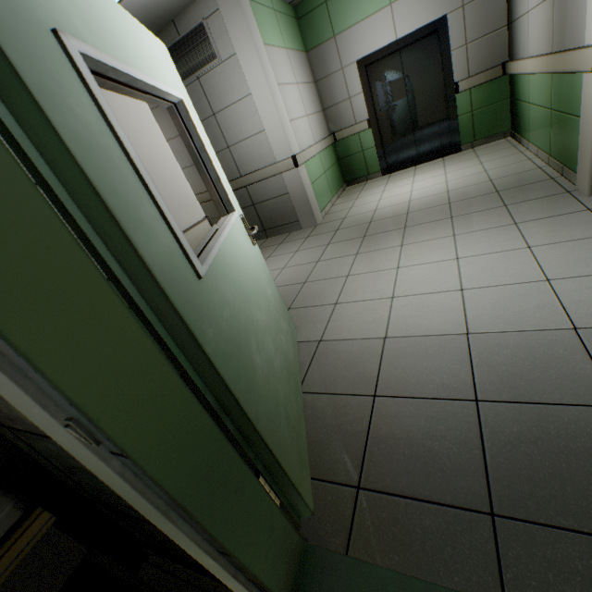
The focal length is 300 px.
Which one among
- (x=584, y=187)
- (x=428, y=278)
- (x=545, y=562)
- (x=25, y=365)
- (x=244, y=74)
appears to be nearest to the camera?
(x=25, y=365)

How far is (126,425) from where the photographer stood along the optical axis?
0.64 m

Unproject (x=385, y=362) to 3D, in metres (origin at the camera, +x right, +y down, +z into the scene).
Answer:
(0.57, 0.42, 1.88)

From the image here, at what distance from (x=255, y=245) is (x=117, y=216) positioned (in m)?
1.45

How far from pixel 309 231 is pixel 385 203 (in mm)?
1278

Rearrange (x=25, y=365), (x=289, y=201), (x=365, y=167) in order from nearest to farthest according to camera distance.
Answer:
(x=25, y=365)
(x=289, y=201)
(x=365, y=167)

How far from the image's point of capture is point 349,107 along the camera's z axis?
5.90 meters

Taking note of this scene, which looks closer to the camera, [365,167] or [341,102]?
[341,102]

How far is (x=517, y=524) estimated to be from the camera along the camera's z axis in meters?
1.03

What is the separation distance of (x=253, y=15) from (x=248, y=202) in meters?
2.49

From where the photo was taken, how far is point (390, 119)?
5.86 m

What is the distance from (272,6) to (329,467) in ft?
20.2

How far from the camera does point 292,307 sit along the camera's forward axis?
2.92m

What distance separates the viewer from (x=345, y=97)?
19.1 ft

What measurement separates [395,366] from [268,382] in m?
0.90

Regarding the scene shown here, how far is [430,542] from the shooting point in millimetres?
1069

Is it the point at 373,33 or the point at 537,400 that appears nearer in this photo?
the point at 537,400

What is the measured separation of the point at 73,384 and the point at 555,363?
1930 millimetres

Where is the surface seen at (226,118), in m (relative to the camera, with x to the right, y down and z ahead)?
(-1.08, -2.74, 4.57)

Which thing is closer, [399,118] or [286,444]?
[286,444]

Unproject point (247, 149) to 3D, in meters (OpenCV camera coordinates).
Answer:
(-0.78, -2.34, 4.73)

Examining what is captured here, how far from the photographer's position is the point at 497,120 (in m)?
5.24

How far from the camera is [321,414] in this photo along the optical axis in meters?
1.72
